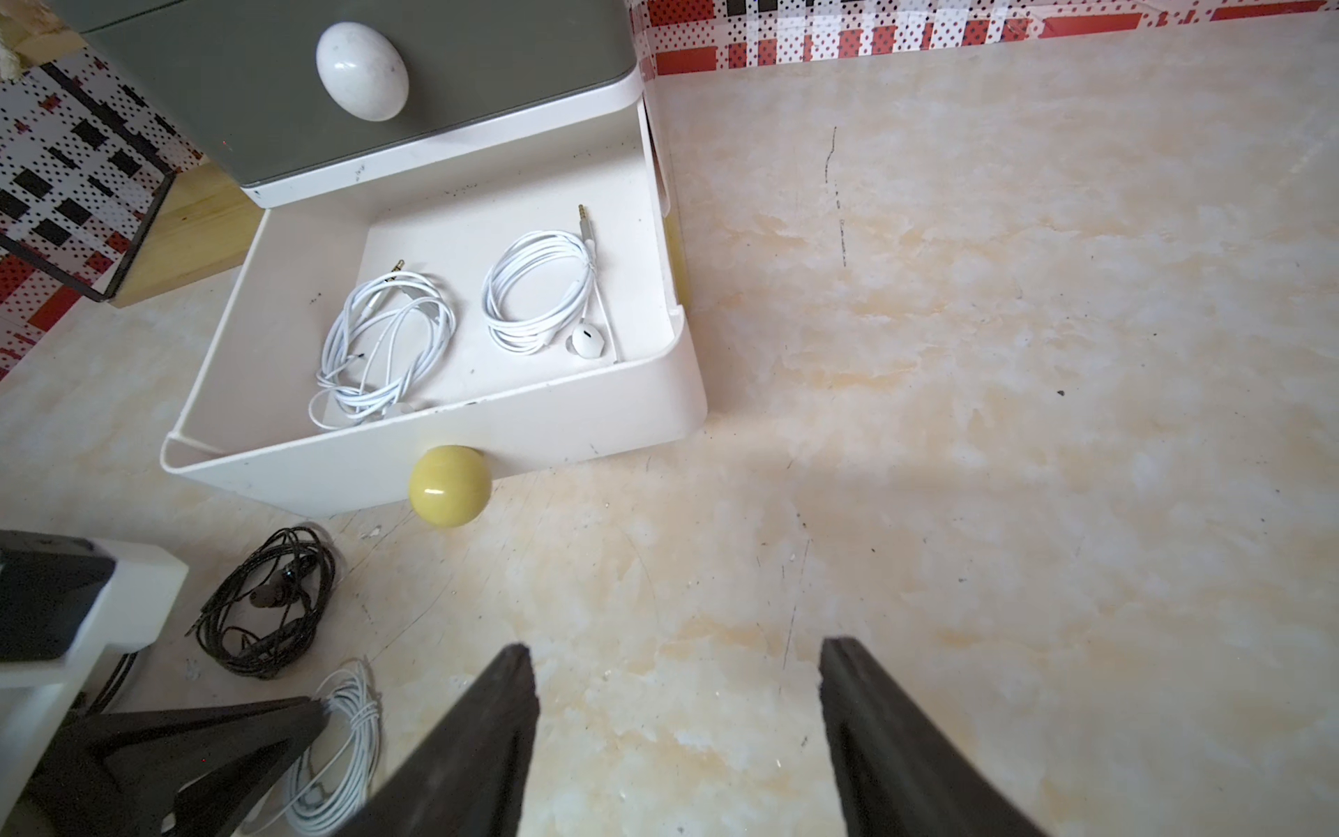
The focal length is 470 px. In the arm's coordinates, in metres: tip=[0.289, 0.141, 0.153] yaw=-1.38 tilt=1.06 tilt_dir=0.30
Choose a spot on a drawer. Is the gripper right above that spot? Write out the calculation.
Drawer: pixel (579, 427)
Spot straight below the gripper: (736, 714)
Gap right in the picture ≈ -0.045 m
Gap up in the picture ≈ 0.083 m
Picture right, in the arm's axes = (cos(yaw), sin(yaw)) = (cos(-1.38), sin(-1.38)) = (0.190, -0.982)
Picture up, in the arm's axes = (-sin(yaw), cos(yaw)) = (0.982, 0.190)
Move = gap right × picture right + gap up × picture up = -0.045 × (0.190, -0.982) + 0.083 × (0.982, 0.190) = (0.073, 0.060) m
Goal = tip + move = (0.289, 0.141) + (0.073, 0.060) = (0.362, 0.201) m
Length of the move = √(0.073² + 0.060²) = 0.094 m
Lined up (within 0.02 m)? 0.094 ≥ 0.02, so no
